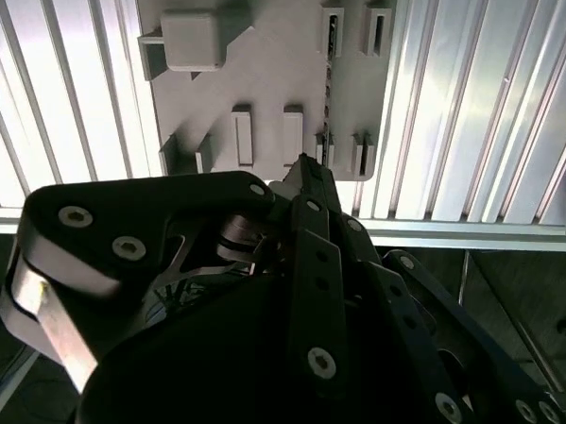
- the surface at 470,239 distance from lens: 42 cm
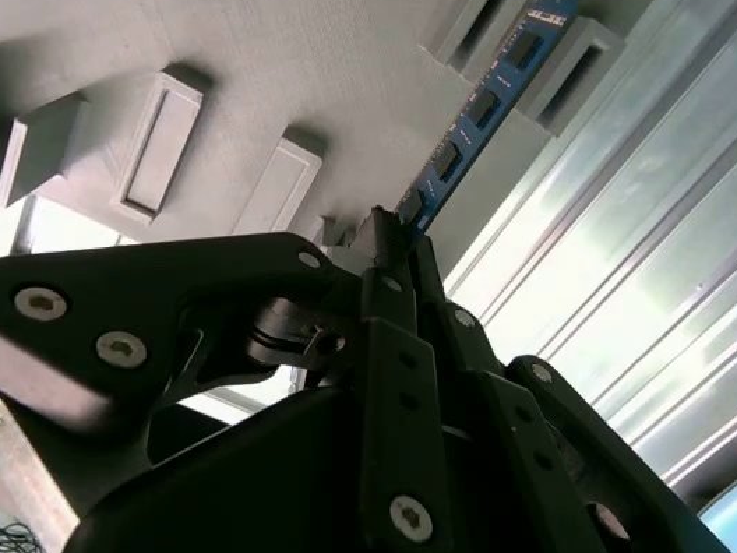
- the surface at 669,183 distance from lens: 23 cm
